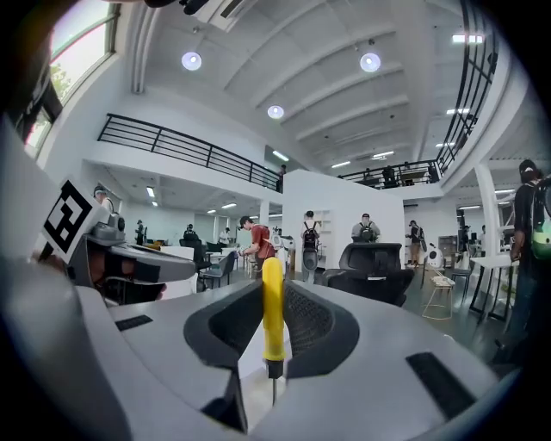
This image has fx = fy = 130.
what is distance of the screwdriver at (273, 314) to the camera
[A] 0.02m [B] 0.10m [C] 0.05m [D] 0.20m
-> B
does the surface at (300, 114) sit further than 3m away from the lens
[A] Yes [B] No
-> A
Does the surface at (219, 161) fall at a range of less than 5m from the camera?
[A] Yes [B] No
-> A
